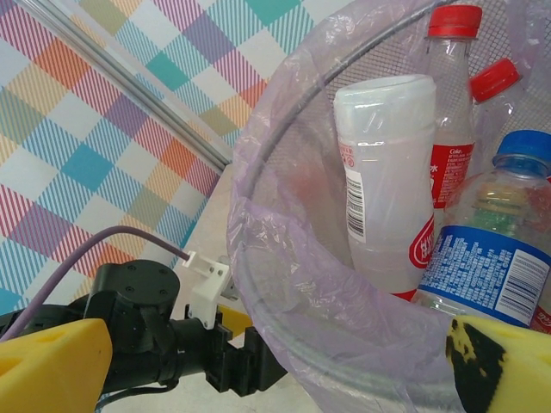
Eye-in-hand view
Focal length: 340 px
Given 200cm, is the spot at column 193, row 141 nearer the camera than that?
Yes.
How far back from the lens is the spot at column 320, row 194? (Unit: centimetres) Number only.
28.6
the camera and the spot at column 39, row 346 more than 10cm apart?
No.
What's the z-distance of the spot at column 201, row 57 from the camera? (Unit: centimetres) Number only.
74.0
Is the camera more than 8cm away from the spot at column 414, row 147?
Yes.
